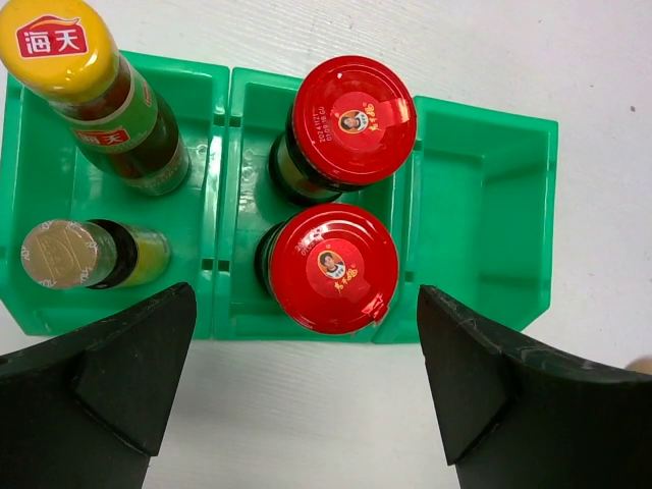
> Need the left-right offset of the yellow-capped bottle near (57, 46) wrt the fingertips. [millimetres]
I'd say 76 mm to the left.
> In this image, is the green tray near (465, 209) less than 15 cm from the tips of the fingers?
no
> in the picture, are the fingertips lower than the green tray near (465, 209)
Yes.
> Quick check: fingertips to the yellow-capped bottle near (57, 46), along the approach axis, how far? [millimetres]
Around 44 mm to go.
